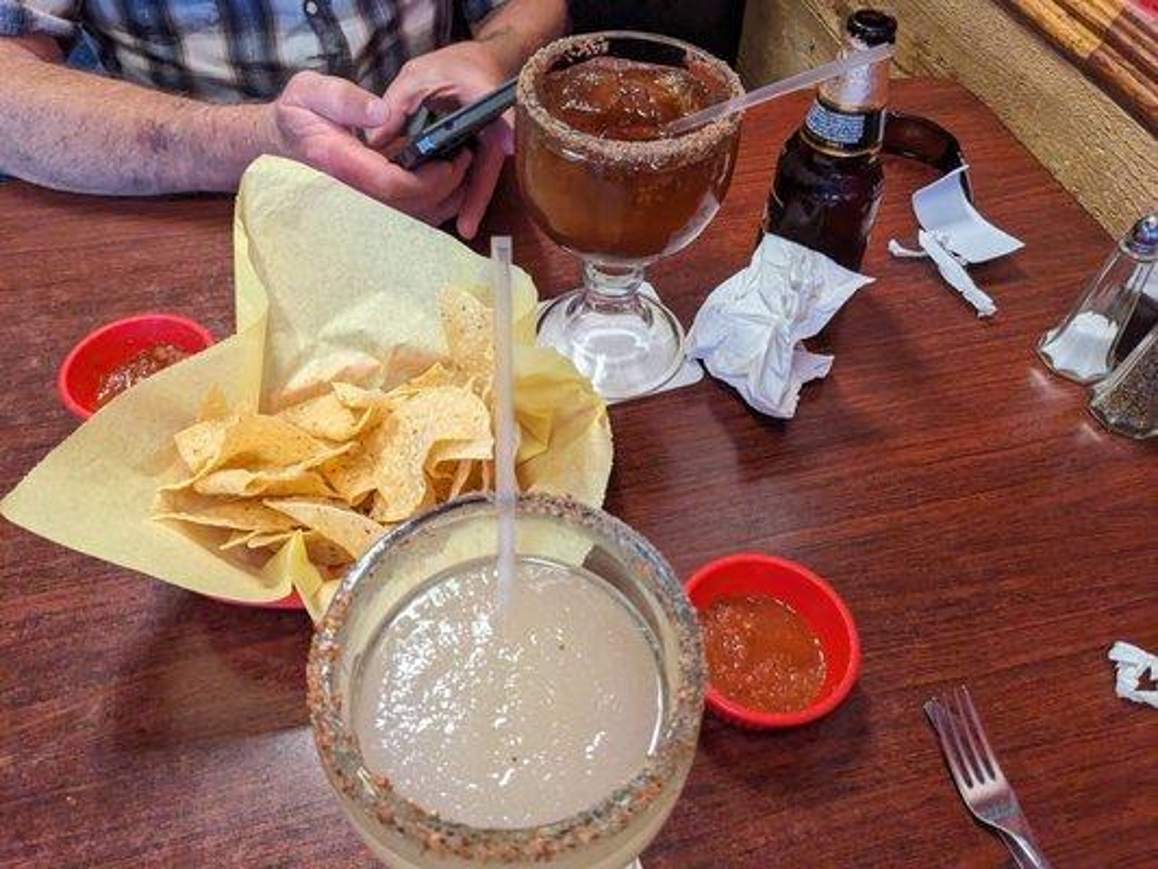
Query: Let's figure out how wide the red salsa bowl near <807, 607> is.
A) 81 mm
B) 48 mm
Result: A
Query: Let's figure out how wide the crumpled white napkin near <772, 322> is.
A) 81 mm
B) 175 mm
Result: A
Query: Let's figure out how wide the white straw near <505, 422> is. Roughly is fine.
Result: 7 mm
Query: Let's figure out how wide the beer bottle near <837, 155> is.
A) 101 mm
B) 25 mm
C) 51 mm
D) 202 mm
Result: C
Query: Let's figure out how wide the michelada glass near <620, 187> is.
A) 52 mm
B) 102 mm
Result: B
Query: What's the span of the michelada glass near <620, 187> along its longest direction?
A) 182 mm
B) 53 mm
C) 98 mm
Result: A
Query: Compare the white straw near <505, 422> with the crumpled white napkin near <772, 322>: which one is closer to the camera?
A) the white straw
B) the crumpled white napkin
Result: A
